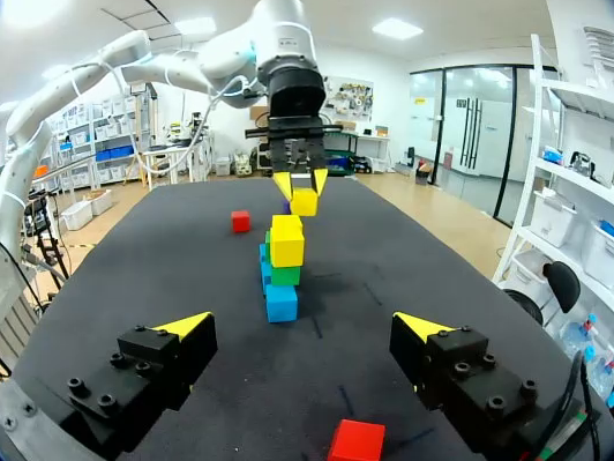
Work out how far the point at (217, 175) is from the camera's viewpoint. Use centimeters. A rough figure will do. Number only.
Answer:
395
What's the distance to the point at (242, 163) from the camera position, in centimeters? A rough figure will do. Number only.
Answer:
381
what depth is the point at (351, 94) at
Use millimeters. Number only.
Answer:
4068
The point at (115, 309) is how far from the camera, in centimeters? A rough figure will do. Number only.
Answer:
22
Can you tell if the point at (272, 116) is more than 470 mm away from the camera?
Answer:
No.
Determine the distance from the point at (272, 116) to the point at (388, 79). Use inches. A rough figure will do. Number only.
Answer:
197
